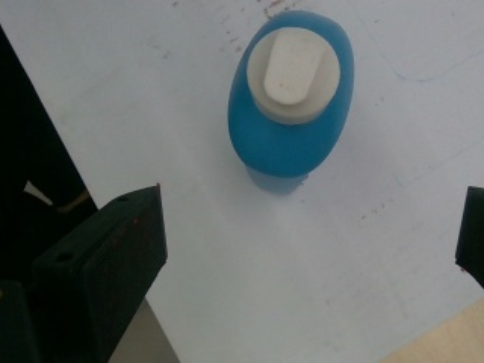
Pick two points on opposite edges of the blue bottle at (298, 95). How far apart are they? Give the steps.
Physical size ≈ 5.0 cm
Edge pixels: (235, 80), (348, 108)
Size in pixels = √((348 - 235)² + (108 - 80)²) = 116 px
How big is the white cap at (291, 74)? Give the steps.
Physical size ≈ 3.2 cm
Edge pixels: (259, 107), (325, 41)
Size in pixels = √((325 - 259)² + (107 - 41)²) = 93 px
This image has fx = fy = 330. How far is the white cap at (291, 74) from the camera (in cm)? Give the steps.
Depth = focal length × physical size / size in pixels = 330 × 3.2 / 93 = 11.4 cm
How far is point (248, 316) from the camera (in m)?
0.295
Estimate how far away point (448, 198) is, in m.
0.302
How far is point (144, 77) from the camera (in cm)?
30.8
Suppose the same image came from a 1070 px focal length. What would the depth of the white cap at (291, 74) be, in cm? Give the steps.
Depth = focal length × physical size / size in pixels = 1070 × 3.2 / 93 = 36.8 cm
